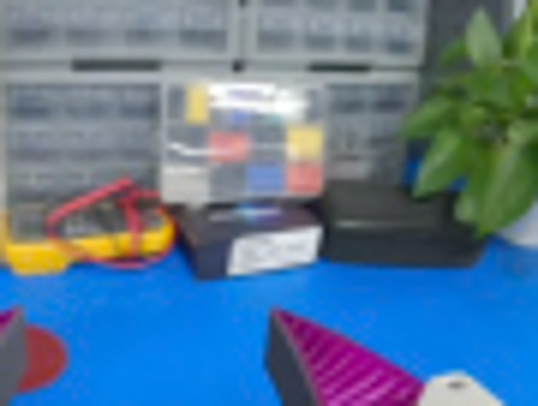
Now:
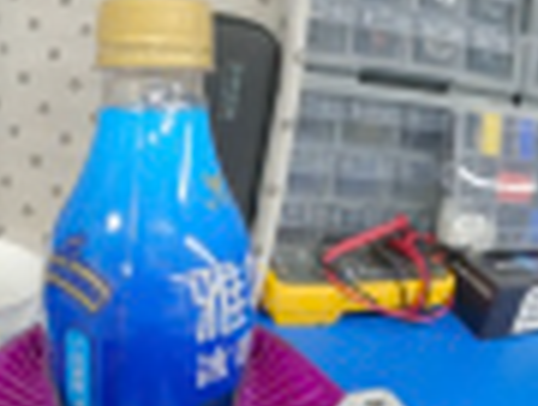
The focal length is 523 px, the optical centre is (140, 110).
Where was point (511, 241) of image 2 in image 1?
[230, 194]
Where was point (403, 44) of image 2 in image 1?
[113, 34]
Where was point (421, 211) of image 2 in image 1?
[149, 170]
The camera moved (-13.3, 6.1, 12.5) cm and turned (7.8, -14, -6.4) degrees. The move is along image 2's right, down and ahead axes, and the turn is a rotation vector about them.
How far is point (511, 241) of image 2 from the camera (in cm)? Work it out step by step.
In image 1: (230, 194)
Lens distortion: too large to triangulate
Estimated depth ≈ 38.6 cm
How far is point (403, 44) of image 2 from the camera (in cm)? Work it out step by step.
In image 1: (113, 34)
Lens distortion: too large to triangulate
Estimated depth ≈ 44.4 cm
